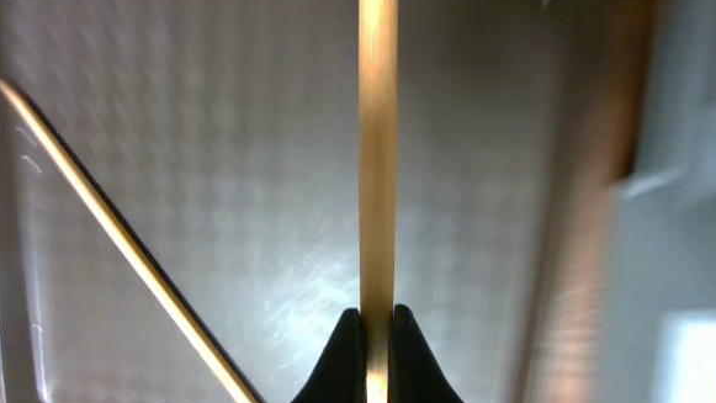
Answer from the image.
What's the distance to the spot at <341, 243> from the camera position (inches)? Leave out the unit. 8.1
what is distance between the spot at <417, 130> and the spot at <64, 130>
Measure in inches. Leave out the unit. 7.3
nearer the camera? the spot at <25, 392> or the spot at <417, 130> spot at <417, 130>
Is it the spot at <58, 261> or the spot at <349, 372> that's closer to the camera? spot at <349, 372>
What's the range from the camera to the spot at <340, 401> (inches)? Leave out the unit. 2.4
What's the distance from my viewpoint to the spot at <64, 130> (inches)? Leave out the unit. 8.4
Measure the straight-line distance from the spot at <340, 401> to the spot at <25, 392>. Measure in inches. Leave out the unit. 11.2
If you measured straight from the spot at <58, 261> to the spot at <349, 372> with a ruler, what would you get (inches)? Leave out the unit. 9.2
